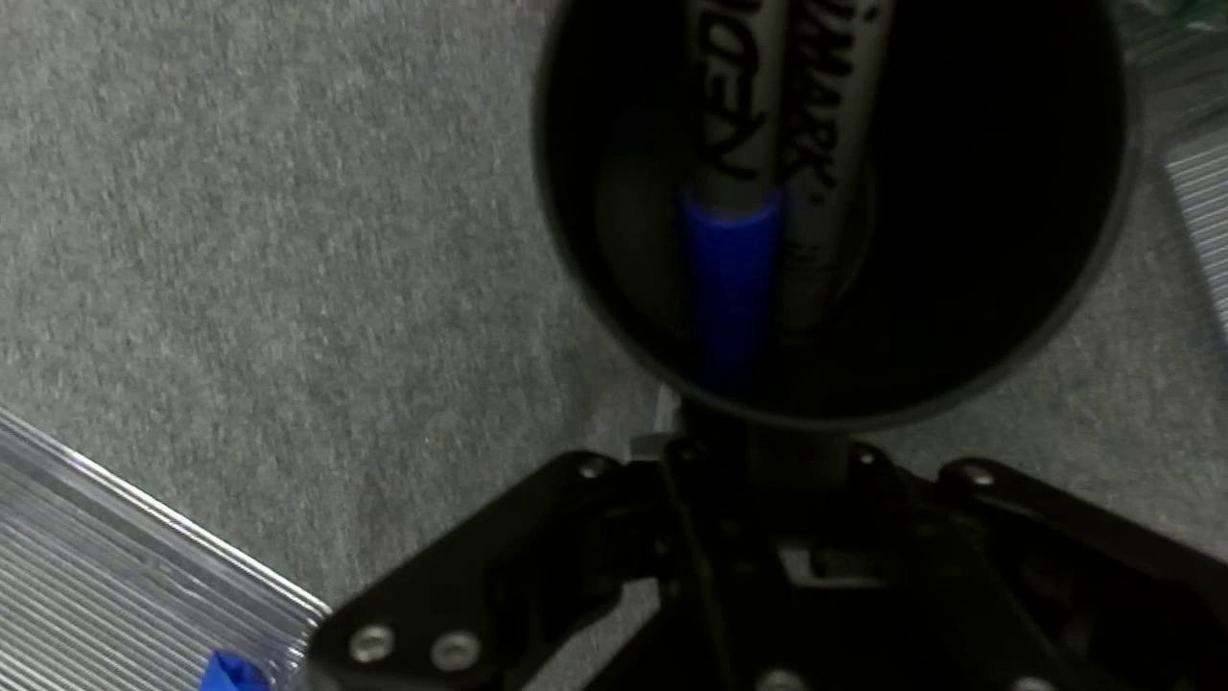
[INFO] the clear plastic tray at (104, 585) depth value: 21.4 centimetres.
